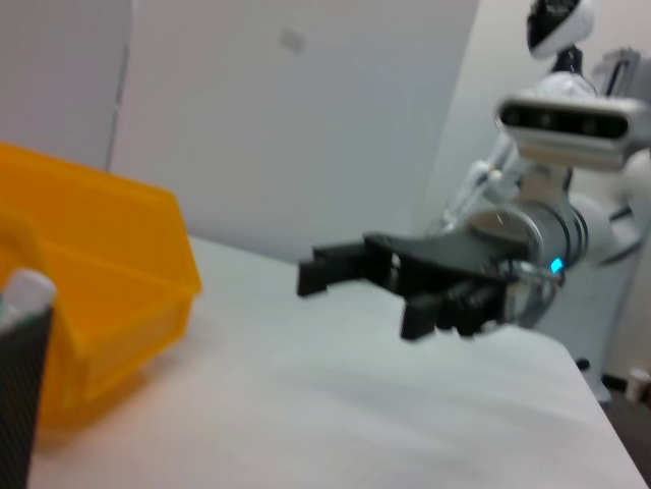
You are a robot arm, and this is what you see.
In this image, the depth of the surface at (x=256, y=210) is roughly 80 centimeters.
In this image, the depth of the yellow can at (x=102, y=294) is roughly 44 centimeters.
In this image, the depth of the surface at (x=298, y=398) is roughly 44 centimeters.
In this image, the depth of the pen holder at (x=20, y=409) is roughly 23 centimeters.
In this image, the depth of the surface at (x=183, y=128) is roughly 79 centimeters.
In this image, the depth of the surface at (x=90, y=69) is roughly 71 centimeters.
